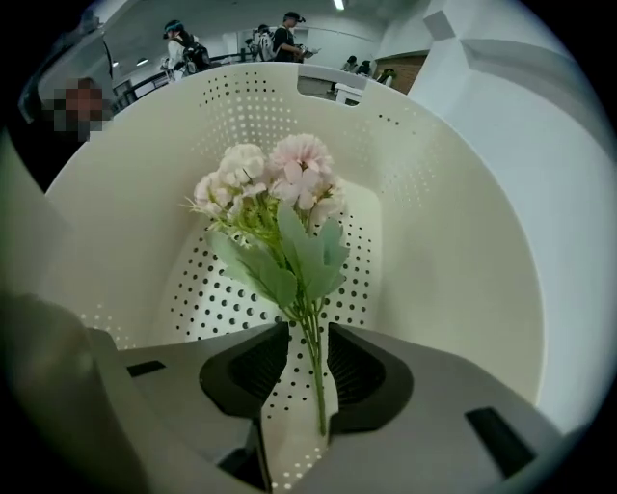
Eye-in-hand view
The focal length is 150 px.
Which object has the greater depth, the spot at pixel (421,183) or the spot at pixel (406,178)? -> The spot at pixel (406,178).
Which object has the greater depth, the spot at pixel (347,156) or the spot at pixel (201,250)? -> The spot at pixel (347,156).
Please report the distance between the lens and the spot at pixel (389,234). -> 16.3 cm.
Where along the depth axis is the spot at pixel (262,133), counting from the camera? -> 16.7 cm.
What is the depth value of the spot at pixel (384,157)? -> 16.0 cm.
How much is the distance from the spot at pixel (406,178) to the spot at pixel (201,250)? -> 26.5 cm.
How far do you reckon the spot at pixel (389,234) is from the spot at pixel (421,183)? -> 6.8 cm.
